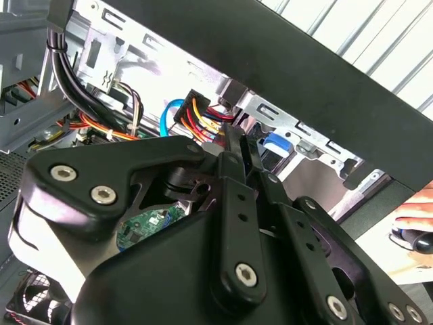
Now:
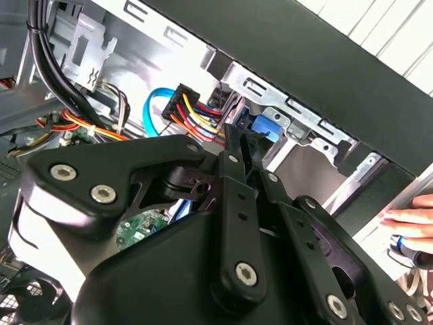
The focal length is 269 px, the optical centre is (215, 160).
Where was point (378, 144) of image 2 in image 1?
[382, 164]
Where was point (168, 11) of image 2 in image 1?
[186, 45]
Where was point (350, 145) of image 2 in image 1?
[356, 162]
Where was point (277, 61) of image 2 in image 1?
[289, 91]
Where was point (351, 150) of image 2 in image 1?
[357, 166]
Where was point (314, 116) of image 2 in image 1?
[322, 138]
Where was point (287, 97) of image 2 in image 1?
[298, 120]
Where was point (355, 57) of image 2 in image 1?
[364, 88]
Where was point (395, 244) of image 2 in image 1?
[396, 230]
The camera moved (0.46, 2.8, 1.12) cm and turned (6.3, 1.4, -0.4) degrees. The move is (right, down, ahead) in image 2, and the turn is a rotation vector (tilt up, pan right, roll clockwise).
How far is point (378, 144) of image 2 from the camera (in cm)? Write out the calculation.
In image 1: (382, 164)
Lens distortion: small
With the camera's turn undone = (382, 164) rotated by (-6.3, -1.4, 0.4) degrees = (374, 195)
Parallax in y = 195 - 144 = 51 px
Pixels from centre = 195 - 160 = 35 px
Depth = (focal length * move down - pixels from centre * move ahead) / parallax = (269 * 2.8 - 35 * 1.12) / 51 = (753.2 - 39.2) / 51 = 714 / 51 = 14.0 cm
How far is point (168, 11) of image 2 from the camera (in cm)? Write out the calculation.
In image 1: (186, 45)
Lens distortion: small
With the camera's turn undone = (186, 45) rotated by (-6.3, -1.4, 0.4) degrees = (181, 78)
Parallax in y = 78 - 11 = 67 px
Pixels from centre = 78 - 160 = -82 px
Depth = (focal length * move down - pixels from centre * move ahead) / parallax = (269 * 2.8 - (-82) * 1.12) / 67 = (753.2 - (-91.84)) / 67 = 845.04 / 67 = 12.6 cm
